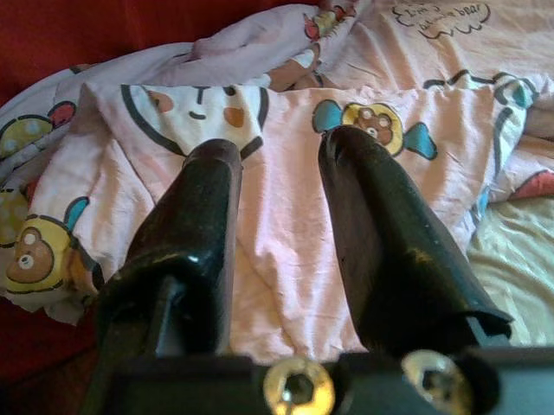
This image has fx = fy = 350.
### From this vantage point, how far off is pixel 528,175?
40.9 cm

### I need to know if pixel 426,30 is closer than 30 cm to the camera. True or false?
False

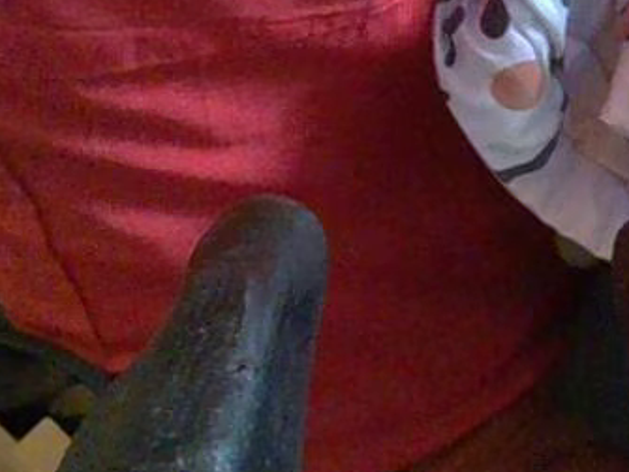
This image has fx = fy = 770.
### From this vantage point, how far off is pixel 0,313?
45.3 cm

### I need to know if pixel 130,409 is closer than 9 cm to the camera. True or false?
True

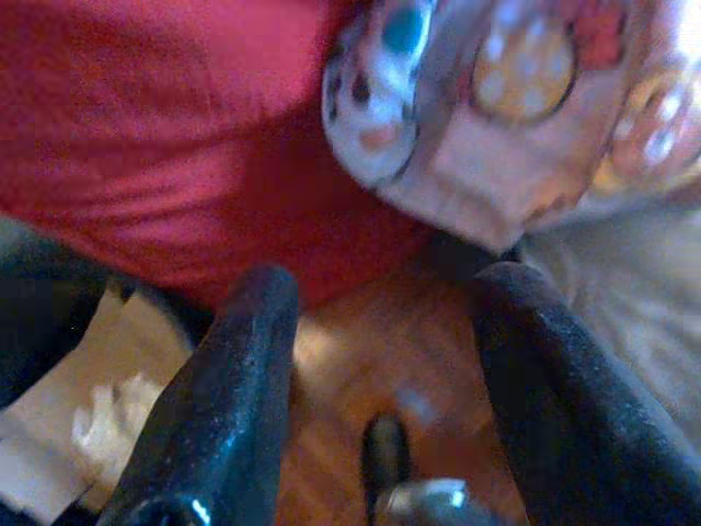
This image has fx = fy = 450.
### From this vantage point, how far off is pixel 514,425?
7.9 cm

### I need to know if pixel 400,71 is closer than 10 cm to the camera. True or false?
False

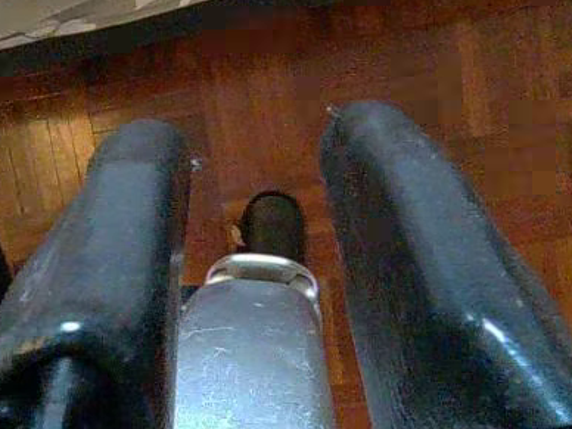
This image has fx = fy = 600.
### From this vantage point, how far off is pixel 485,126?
69.0 cm

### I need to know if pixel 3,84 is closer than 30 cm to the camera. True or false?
False

